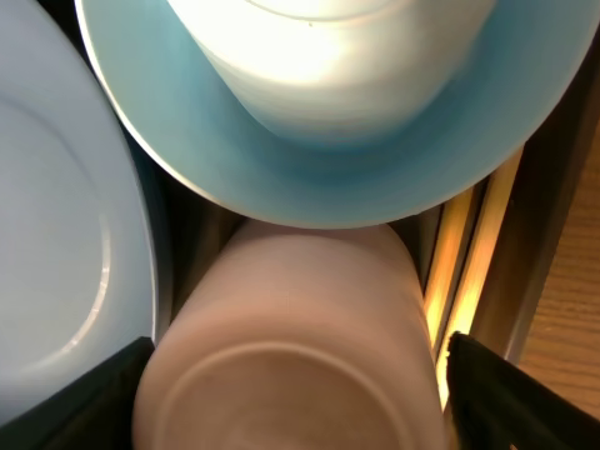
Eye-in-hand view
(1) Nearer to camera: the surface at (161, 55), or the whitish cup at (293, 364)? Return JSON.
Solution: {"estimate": "whitish cup at (293, 364)"}
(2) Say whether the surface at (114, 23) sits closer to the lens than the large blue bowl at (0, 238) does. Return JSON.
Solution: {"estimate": true}
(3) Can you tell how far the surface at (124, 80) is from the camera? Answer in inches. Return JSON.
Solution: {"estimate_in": 4.0}
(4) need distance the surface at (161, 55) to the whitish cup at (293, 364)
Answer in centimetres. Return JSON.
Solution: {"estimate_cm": 8.9}
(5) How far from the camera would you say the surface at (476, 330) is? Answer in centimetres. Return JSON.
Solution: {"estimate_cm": 14.8}
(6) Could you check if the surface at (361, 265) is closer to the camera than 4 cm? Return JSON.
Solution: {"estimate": false}
